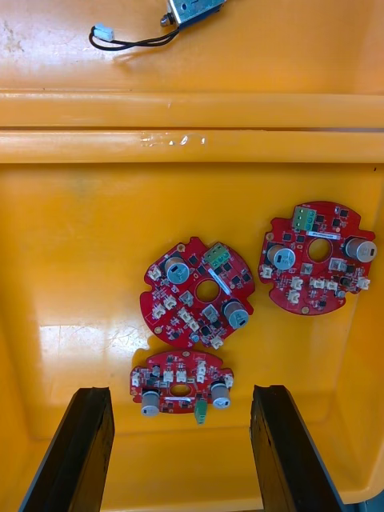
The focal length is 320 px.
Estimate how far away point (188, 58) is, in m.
0.195
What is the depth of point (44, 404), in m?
0.290
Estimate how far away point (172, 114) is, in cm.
14.7
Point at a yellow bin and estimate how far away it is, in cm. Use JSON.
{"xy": [94, 171], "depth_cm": 21.5}
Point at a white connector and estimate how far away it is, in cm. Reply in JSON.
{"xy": [99, 30], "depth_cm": 14.5}
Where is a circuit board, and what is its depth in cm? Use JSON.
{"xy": [286, 257], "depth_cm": 22.3}
